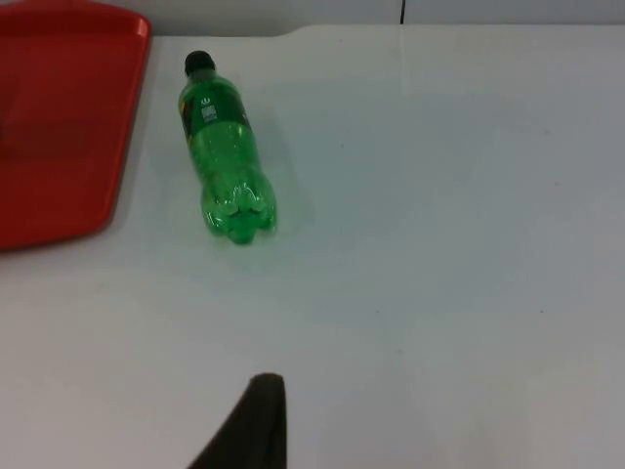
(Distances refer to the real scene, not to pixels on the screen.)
- Distance (point (523, 316), point (596, 215)): 13.4 centimeters.
- point (51, 34) z distance from camera: 70.9 centimeters.
- point (125, 392) depth from viewpoint: 41.9 centimeters.
- point (596, 215) depth: 52.1 centimeters.
- distance camera to point (523, 316): 45.6 centimeters.
- Distance (point (51, 34), point (125, 392)): 49.1 centimeters.
